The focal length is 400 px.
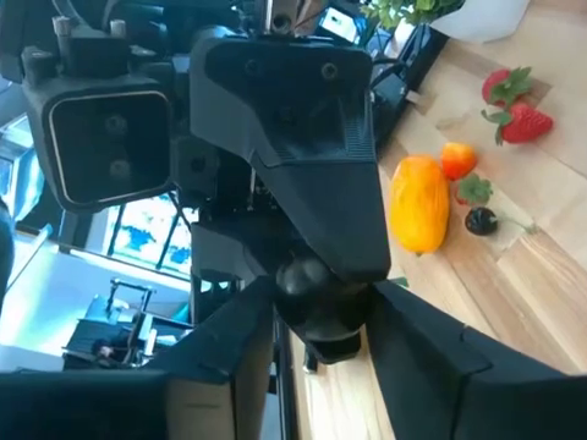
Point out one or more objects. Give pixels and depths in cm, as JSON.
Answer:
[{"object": "round dark berry", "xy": [321, 320], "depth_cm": 9.3}]

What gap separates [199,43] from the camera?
4.38 inches

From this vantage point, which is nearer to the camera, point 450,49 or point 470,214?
point 470,214

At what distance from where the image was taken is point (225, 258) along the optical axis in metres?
0.144

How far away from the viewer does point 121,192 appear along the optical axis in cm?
15.2

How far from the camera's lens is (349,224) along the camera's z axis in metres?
0.093

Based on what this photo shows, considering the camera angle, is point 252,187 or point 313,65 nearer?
point 313,65

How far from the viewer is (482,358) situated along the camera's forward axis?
0.062m

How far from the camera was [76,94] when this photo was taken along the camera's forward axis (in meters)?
0.129

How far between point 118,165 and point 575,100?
1.071 feet

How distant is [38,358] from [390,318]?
419.9cm

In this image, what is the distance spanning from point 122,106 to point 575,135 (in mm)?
308

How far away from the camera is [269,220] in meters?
0.153

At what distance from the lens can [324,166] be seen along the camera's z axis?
10.4 cm

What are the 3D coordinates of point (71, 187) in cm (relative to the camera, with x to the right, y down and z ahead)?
(-8.0, -1.2, 14.1)

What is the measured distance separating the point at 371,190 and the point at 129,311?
166.00 inches

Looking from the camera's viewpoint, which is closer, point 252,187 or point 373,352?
point 373,352

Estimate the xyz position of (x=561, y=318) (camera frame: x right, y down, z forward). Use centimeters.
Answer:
(17.3, 6.4, 25.5)
